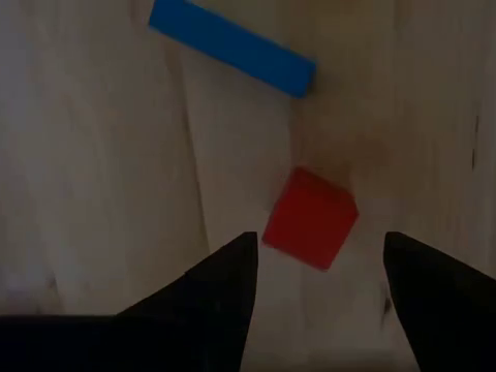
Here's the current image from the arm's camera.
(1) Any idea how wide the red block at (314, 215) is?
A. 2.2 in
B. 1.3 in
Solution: B. 1.3 in
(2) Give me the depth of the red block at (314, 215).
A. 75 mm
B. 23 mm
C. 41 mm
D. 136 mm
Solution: D. 136 mm
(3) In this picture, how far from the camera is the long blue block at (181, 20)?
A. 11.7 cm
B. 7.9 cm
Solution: A. 11.7 cm
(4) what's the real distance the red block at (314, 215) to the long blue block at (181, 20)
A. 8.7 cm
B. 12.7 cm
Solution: A. 8.7 cm
